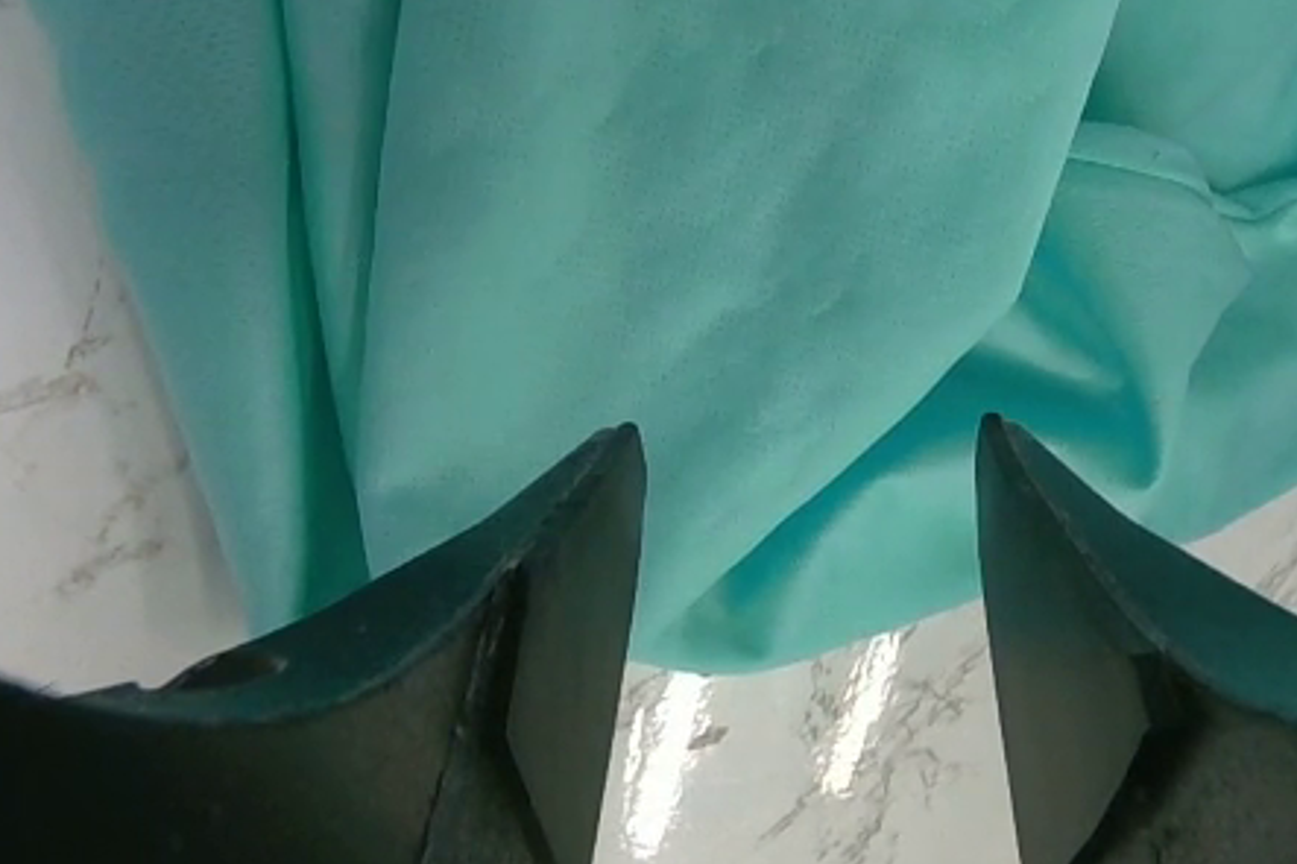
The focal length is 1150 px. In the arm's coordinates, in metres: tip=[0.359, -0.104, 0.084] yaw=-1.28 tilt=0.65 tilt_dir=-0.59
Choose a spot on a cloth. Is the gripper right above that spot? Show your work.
Cloth: at (794, 36)
Going straight down, the gripper lands at: (644, 292)
Gap right in the picture ≈ 0.028 m
Gap up in the picture ≈ 0.039 m
Picture right, in the arm's axes = (cos(yaw), sin(yaw)) = (cos(-1.28), sin(-1.28)) = (0.287, -0.958)
Picture up, in the arm's axes = (-sin(yaw), cos(yaw)) = (0.958, 0.287)
Move = gap right · picture right + gap up · picture up = 0.028 · (0.287, -0.958) + 0.039 · (0.958, 0.287) = (0.045, -0.016) m
Goal = tip + move = (0.359, -0.104) + (0.045, -0.016) = (0.404, -0.120) m
Length of the move = √(0.045² + (-0.016)²) = 0.048 m
Lined up (within 0.02 m)? 0.048 ≥ 0.02, so no
